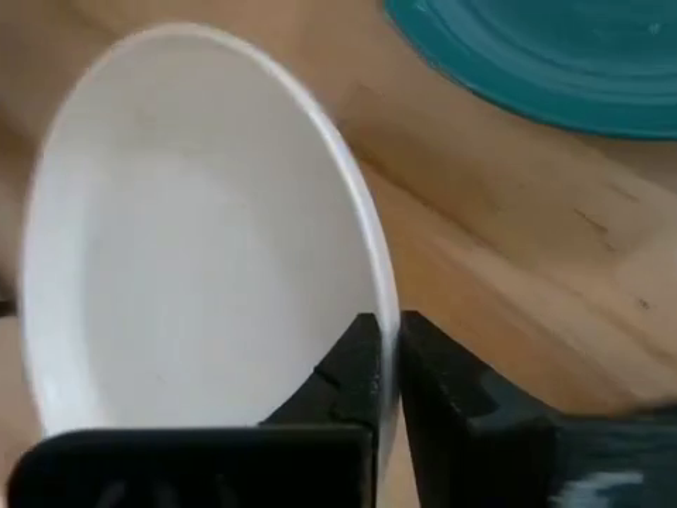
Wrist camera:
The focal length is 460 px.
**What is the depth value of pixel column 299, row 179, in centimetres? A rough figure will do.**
12 cm

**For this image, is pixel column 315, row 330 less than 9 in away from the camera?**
Yes

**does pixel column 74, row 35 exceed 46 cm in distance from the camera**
No

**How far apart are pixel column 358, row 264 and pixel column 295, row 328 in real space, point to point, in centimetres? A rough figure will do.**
3 cm

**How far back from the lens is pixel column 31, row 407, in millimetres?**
264 mm

